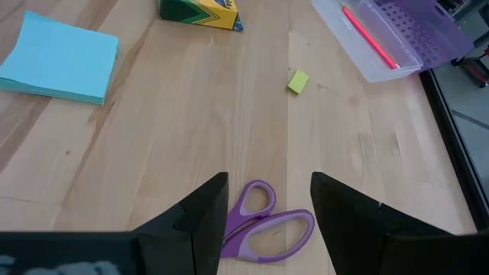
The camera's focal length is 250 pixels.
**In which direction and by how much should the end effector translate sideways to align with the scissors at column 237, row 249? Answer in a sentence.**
The lateral offset of the scissors at column 237, row 249 from the gripper fingertips is 18 mm to the left.

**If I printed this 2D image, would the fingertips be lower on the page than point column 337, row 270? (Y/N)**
N.

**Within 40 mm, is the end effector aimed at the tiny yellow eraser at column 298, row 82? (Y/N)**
N.

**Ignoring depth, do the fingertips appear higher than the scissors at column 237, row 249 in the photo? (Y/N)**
Y.

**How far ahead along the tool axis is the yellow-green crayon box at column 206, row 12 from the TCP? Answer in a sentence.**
The remaining forward travel before the fingers are even with the yellow-green crayon box at column 206, row 12 is 258 mm.

